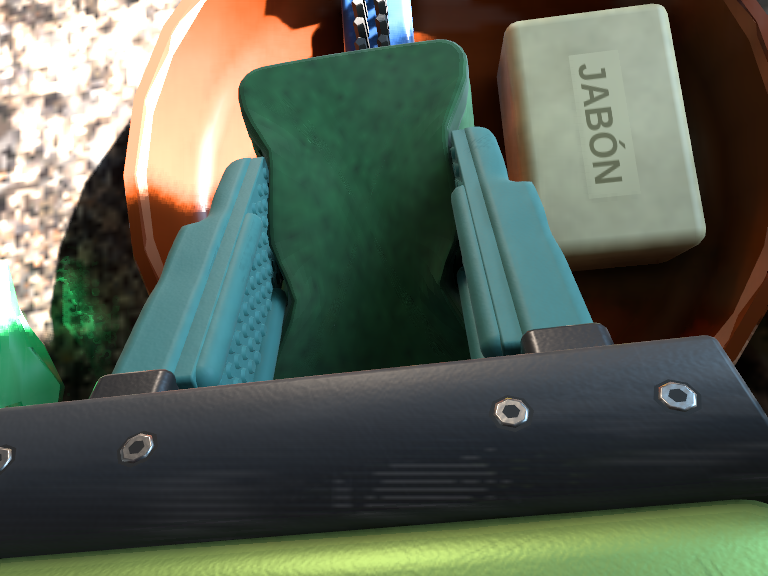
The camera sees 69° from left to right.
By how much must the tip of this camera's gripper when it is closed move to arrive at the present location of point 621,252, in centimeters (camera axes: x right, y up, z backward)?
(8.1, -1.5, -2.7)

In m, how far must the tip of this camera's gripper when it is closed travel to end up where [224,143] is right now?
0.108

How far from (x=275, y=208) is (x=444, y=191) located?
0.042 m

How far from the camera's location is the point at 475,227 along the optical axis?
107 mm

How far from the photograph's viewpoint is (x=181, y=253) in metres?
0.113

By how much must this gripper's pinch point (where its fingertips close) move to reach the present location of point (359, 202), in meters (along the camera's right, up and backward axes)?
(-0.001, -0.005, 0.011)

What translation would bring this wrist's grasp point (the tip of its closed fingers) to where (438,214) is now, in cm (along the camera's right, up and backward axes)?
(1.8, -0.9, 1.7)

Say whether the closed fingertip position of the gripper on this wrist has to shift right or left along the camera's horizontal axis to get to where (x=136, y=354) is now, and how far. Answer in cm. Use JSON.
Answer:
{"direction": "left", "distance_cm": 3.6}

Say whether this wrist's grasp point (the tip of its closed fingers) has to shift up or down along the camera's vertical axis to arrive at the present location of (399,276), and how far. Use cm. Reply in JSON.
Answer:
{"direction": "down", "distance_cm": 2.4}

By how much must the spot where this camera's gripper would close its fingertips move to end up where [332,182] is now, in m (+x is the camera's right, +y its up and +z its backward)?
(-0.008, 0.000, 0.009)

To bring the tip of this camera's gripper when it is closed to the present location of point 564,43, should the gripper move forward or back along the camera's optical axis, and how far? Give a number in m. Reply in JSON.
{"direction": "forward", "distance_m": 0.036}

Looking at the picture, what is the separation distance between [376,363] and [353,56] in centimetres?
8.3

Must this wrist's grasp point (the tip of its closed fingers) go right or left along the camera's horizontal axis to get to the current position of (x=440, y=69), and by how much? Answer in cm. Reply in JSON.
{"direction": "right", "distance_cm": 2.0}

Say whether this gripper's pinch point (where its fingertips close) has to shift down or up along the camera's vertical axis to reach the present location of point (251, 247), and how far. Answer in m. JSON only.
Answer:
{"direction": "down", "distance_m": 0.018}

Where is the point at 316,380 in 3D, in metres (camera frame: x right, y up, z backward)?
(-0.008, -0.011, -0.069)

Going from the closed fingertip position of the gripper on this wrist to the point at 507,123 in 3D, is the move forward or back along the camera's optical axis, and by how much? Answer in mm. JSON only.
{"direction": "forward", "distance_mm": 52}

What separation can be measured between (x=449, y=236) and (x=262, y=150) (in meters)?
0.054

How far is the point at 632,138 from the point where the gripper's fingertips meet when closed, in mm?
92

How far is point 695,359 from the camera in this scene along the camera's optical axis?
0.064 metres

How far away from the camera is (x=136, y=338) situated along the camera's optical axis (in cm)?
9.5
